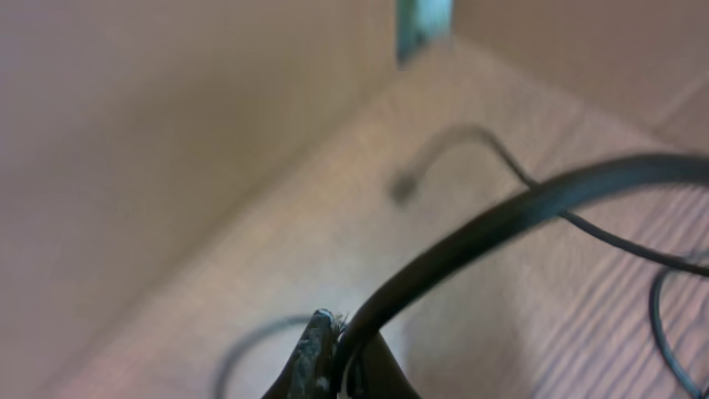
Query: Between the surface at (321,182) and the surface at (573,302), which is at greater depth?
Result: The surface at (321,182).
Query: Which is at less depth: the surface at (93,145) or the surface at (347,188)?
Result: The surface at (93,145).
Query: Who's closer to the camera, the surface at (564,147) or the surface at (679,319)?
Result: The surface at (679,319).
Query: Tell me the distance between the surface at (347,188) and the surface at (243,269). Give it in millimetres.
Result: 110 millimeters.
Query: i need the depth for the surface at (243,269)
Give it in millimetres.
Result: 296 millimeters.
